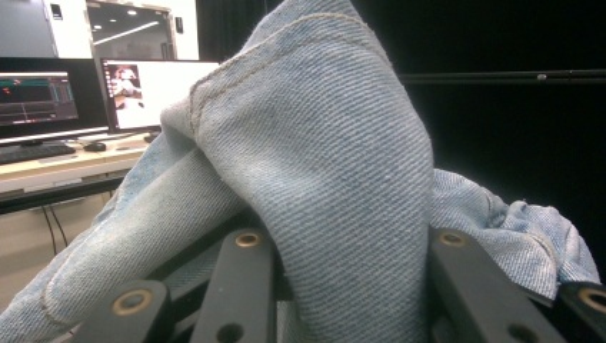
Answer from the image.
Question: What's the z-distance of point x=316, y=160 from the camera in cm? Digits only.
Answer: 6.9

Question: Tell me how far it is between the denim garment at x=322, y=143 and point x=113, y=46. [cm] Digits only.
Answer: 463.3

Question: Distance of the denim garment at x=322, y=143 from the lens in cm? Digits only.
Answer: 6.9

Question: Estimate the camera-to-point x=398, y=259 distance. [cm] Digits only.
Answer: 6.6

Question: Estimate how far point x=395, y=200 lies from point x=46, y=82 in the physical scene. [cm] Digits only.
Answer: 170.8

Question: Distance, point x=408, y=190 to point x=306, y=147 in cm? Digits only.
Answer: 2.4

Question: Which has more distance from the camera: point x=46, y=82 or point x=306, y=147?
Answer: point x=46, y=82

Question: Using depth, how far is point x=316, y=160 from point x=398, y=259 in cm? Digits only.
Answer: 2.8

